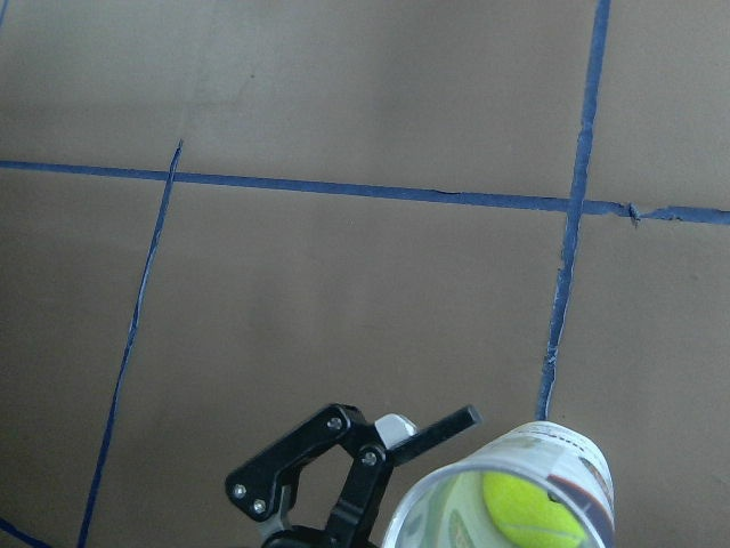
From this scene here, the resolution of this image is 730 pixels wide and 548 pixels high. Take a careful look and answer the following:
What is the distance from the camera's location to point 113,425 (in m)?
0.53

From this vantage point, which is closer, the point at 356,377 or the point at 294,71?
the point at 356,377

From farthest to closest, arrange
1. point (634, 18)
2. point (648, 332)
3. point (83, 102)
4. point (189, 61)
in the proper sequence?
point (83, 102)
point (189, 61)
point (634, 18)
point (648, 332)

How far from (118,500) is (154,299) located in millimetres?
196

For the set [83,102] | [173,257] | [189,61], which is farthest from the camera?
[83,102]

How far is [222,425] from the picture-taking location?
47.4cm

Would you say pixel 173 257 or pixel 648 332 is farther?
pixel 173 257

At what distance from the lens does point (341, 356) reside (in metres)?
0.44

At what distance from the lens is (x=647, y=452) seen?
0.34 meters

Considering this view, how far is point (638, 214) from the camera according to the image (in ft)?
1.20

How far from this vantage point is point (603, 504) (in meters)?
0.22

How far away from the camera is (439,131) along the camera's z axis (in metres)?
0.44

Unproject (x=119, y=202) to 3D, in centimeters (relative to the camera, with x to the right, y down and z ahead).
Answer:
(-27.2, -7.7, 58.1)

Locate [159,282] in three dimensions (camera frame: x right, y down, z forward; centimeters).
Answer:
(-21.1, 1.0, 53.6)

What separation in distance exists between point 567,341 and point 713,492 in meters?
0.12

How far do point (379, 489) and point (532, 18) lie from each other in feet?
1.25

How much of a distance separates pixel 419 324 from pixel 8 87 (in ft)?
2.20

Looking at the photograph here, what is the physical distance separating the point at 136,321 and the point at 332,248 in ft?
0.76

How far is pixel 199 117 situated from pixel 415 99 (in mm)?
241

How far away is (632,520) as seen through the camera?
1.096 ft

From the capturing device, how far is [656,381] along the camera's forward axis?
13.49 inches

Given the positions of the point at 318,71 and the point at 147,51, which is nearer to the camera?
the point at 318,71

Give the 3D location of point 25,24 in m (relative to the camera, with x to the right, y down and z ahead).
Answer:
(-0.468, -0.340, 0.720)
